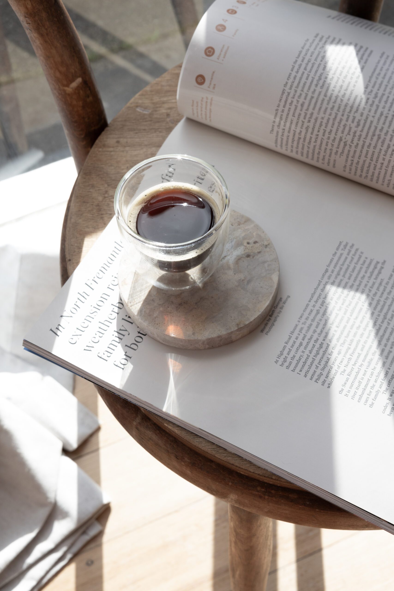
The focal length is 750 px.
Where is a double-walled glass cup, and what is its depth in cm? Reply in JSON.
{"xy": [179, 254], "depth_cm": 43.7}
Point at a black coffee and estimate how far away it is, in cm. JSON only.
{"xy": [174, 217], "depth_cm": 46.0}
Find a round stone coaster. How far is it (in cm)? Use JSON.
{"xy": [214, 297], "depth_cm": 45.8}
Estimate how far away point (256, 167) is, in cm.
53.6
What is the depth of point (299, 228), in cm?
50.4
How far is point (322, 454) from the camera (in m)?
0.420
